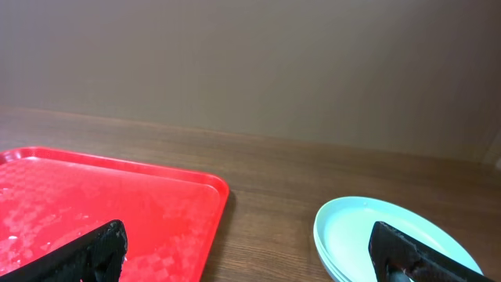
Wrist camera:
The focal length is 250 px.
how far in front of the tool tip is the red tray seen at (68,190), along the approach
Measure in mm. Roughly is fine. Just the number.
240
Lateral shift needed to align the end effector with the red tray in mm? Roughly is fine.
273 left
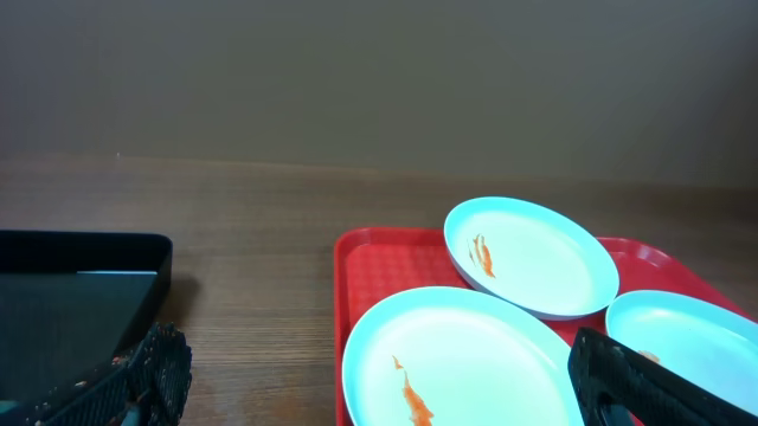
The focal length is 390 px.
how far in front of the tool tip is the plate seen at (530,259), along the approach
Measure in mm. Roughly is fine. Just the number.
295
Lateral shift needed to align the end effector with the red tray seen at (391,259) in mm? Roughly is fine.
12 right
